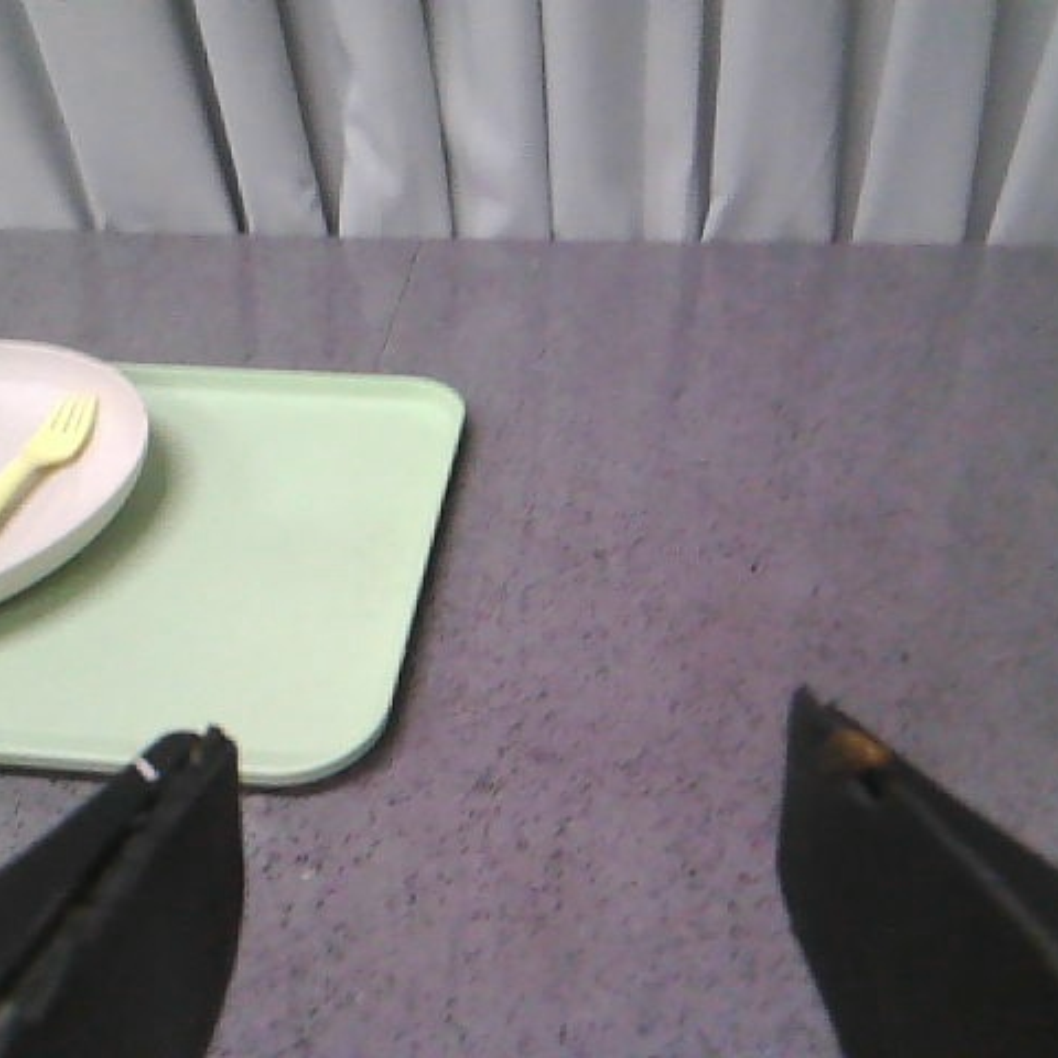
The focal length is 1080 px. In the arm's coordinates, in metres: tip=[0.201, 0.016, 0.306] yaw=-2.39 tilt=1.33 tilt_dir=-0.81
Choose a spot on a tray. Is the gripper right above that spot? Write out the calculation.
Tray: at (281, 554)
Spot straight below the gripper: below the image
Error right in the image ≈ -0.099 m
Error up in the image ≈ 0.291 m
Image right, in the arm's axes = (cos(yaw), sin(yaw)) = (cos(-2.39), sin(-2.39)) = (-0.731, -0.683)
Image up, in the arm's axes = (-sin(yaw), cos(yaw)) = (0.683, -0.731)
Move = error right × image right + error up × image up = -0.099 × (-0.731, -0.683) + 0.291 × (0.683, -0.731) = (0.271, -0.145) m
Target = tip + move = (0.201, 0.016) + (0.271, -0.145) = (0.472, -0.129) m
Distance to move = √(0.271² + (-0.145)²) = 0.307 m
Lined up (within 0.02 m)? 0.307 ≥ 0.02, so no
